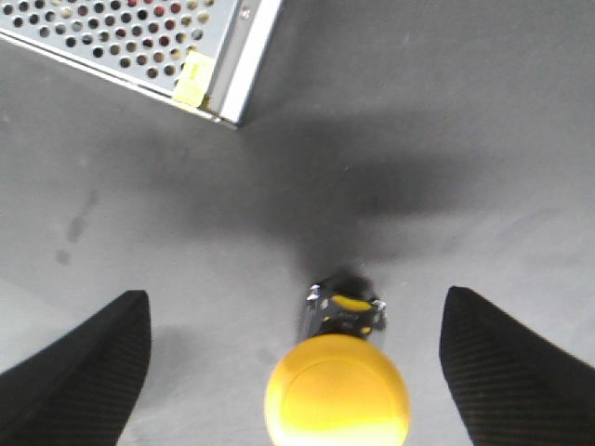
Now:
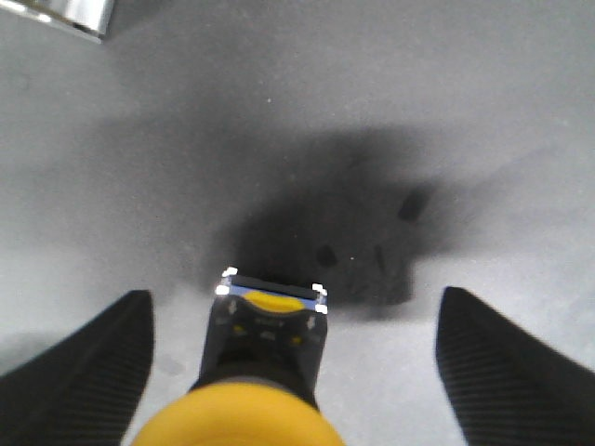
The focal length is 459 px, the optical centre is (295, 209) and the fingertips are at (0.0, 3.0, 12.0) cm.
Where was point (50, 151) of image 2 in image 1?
[200, 204]
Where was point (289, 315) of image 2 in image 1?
[362, 312]
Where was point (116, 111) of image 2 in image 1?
[243, 176]
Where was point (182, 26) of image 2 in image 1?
[290, 119]
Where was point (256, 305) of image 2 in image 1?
[340, 304]
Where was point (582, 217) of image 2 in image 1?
[581, 261]
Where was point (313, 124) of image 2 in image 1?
[377, 185]
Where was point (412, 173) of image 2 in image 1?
[449, 222]
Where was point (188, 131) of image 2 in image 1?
[290, 190]
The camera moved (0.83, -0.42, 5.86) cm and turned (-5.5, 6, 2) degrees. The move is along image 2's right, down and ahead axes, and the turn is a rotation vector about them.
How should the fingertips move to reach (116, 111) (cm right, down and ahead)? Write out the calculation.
Same point in image 1: (243, 176)
Lens distortion: small
With the camera's turn undone = (243, 176) rotated by (5.5, -6, -2) degrees = (191, 133)
Parallax in x = 191 - 116 = 75 px
Pixels from centre = 191 - 295 = -104 px
Depth = (focal length × move right - pixels from centre × move ahead) / parallax = (459 × 0.83 - (-104) × 5.86) / 75 = (380.97 - (-609.44)) / 75 = 990.41 / 75 = 13.2 cm
Right of the camera = (x - centre x) × depth / focal length = (116 - 295) × 13.2 / 459 = -5.1 cm
Down from the camera = (y - centre y) × depth / focal length = (111 - 209) × 13.2 / 459 = -2.8 cm
Offset = (right, down, depth) - fingertips = (-5.1, -2.8, 13.2) - (0.0, 3.0, 12.0) = (-5.1, -5.8, 1.2) cm
Between the fingers? no
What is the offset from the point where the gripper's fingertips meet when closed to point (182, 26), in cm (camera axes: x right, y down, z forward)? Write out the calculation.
Same point in image 1: (290, 119)
Lens distortion: small
With the camera's turn undone = (290, 119) rotated by (5.5, -6, -2) degrees = (237, 72)
Parallax in x = 237 - 182 = 55 px
Pixels from centre = 237 - 295 = -58 px
Depth = (focal length × move right - pixels from centre × move ahead) / parallax = (459 × 0.83 - (-58) × 5.86) / 55 = (380.97 - (-339.88)) / 55 = 720.85 / 55 = 13.1 cm
Right of the camera = (x - centre x) × depth / focal length = (182 - 295) × 13.1 / 459 = -3.2 cm
Down from the camera = (y - centre y) × depth / focal length = (26 - 209) × 13.1 / 459 = -5.2 cm
Offset = (right, down, depth) - fingertips = (-3.2, -5.2, 13.1) - (0.0, 3.0, 12.0) = (-3.2, -8.2, 1.1) cm
Between the fingers? no
